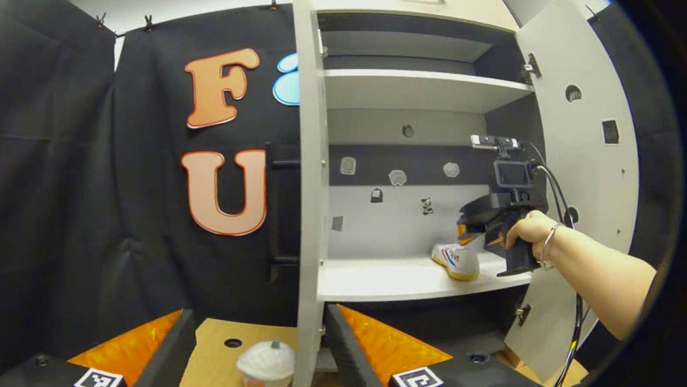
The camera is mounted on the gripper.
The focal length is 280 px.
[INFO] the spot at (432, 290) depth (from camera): 48.4 cm
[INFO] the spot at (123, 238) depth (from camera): 74.0 cm
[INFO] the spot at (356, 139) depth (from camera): 74.0 cm
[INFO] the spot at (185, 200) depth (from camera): 83.0 cm
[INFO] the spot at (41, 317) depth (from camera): 31.8 cm
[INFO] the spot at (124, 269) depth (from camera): 71.6 cm
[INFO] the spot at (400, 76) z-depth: 46.8 cm
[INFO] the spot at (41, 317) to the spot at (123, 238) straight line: 47.1 cm
